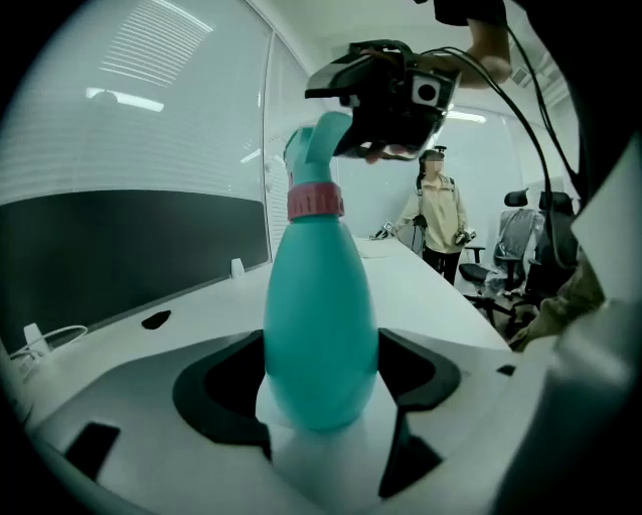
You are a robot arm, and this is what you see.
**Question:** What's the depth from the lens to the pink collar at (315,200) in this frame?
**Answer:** approximately 67 millimeters

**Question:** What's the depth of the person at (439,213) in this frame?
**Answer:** approximately 1060 millimeters

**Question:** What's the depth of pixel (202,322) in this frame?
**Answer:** approximately 199 millimeters

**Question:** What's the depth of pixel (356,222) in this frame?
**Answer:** approximately 1711 millimeters

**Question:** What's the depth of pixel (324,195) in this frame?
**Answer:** approximately 68 millimeters

